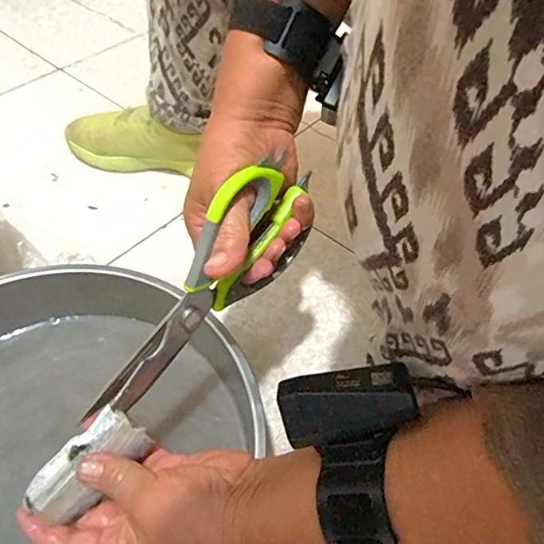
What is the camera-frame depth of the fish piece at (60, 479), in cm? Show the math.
Opposite edges: (37, 516), (132, 423)
Real span parallel to the image plane ≈ 8.5 cm
Span in pixels = √((132 − 37)² + (516 − 423)²) = 133 px
Focal length ≈ 500 px
Depth = focal length × real span ÷ span in pixels = 500 × 8.5 ÷ 133 = 32.0 cm
